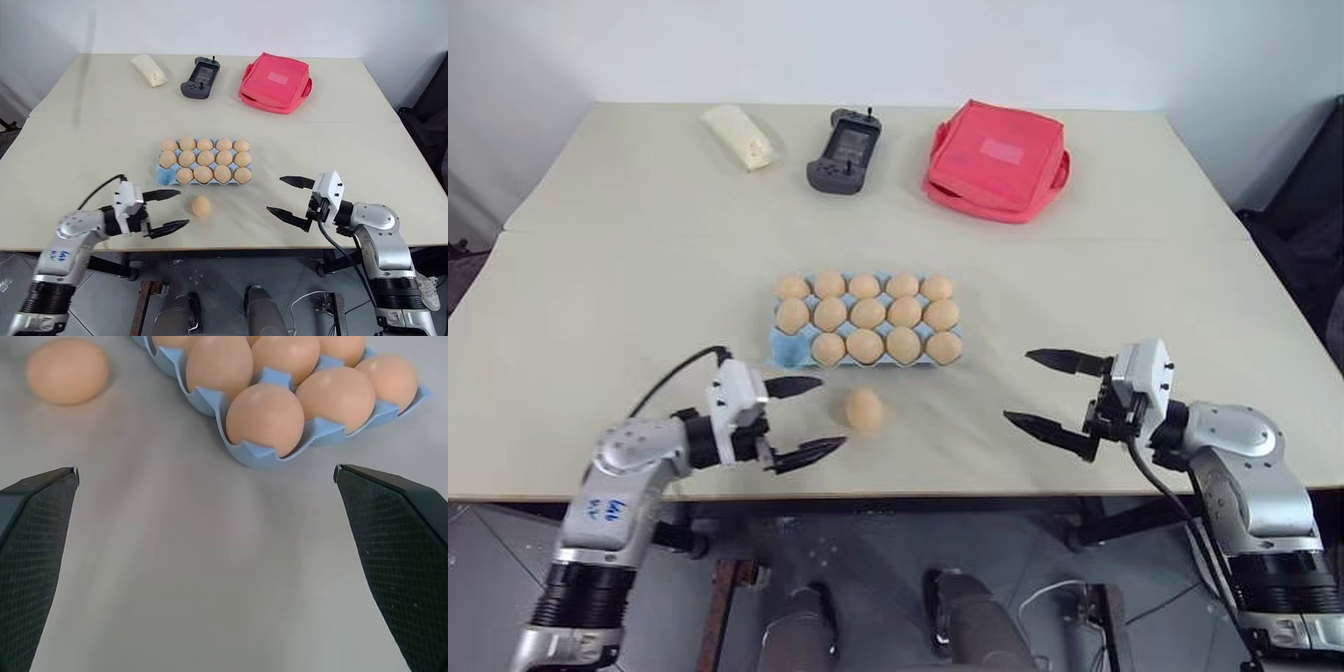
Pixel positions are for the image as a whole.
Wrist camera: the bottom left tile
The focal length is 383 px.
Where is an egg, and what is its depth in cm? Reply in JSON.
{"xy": [66, 370], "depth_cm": 23.3}
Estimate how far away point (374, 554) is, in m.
0.08
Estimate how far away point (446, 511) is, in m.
0.07
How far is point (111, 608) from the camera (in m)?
0.16
